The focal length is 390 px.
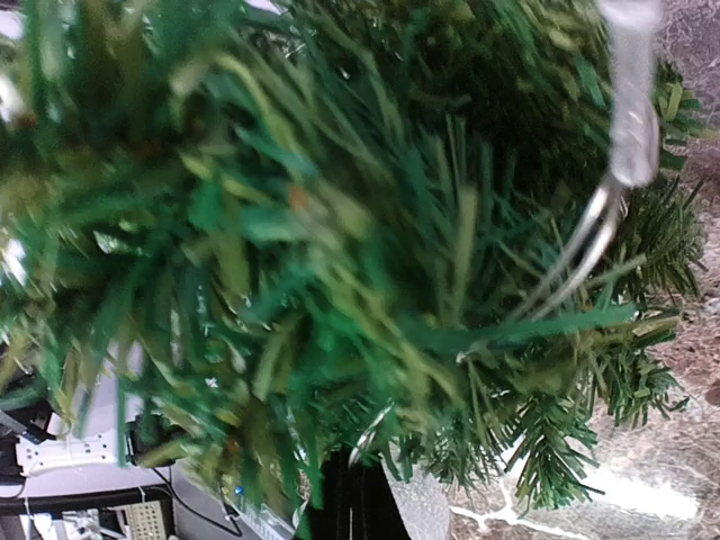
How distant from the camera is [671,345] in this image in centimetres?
18.0

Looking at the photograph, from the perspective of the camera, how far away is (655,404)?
0.592 feet

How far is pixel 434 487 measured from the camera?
0.958 feet

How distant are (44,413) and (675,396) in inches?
17.23

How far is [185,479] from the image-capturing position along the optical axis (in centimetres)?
68.6

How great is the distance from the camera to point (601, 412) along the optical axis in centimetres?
20.8

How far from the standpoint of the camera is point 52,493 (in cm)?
56.2

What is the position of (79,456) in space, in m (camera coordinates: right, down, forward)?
(-0.420, 0.287, 0.448)

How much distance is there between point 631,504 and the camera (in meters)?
0.178

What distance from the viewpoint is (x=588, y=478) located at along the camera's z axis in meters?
0.205

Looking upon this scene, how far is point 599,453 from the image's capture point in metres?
0.204

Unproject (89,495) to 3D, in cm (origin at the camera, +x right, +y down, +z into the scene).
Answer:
(-57.9, 49.9, 62.0)

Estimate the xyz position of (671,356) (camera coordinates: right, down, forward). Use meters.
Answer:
(0.202, 0.053, 0.180)
